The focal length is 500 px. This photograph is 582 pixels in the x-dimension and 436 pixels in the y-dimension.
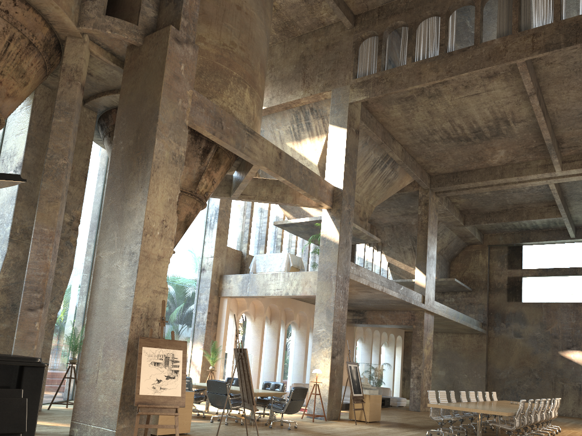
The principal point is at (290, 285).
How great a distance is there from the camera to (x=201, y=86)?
10126 mm

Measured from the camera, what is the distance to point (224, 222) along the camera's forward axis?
16.5 metres

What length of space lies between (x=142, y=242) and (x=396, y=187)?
14447 millimetres

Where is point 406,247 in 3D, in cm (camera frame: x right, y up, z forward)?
(603, 197, 2605)

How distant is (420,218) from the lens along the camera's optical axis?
20162mm

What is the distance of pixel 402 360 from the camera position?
28.0m

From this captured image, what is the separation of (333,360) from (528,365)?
16.8 meters

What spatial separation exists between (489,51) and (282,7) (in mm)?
6121

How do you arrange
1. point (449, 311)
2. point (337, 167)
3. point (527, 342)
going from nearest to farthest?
point (337, 167)
point (449, 311)
point (527, 342)

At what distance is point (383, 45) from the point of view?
13960 mm

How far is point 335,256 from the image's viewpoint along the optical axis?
13.5m

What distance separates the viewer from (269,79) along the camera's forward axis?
16.1m

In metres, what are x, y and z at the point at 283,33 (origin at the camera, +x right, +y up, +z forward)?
(-0.22, 7.92, 15.69)

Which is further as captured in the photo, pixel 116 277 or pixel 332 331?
pixel 332 331

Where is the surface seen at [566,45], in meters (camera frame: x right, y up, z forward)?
(6.13, 5.33, 11.09)

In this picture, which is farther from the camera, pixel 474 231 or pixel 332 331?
pixel 474 231

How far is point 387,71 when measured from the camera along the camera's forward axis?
13.6 metres

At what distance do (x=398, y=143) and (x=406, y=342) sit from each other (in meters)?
14.5

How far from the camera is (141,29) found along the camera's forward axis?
8.27m

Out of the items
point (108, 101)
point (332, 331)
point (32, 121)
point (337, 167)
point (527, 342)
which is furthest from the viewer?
point (527, 342)

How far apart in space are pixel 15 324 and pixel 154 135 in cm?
484

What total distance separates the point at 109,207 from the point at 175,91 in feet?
6.97

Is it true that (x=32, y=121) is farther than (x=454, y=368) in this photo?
No
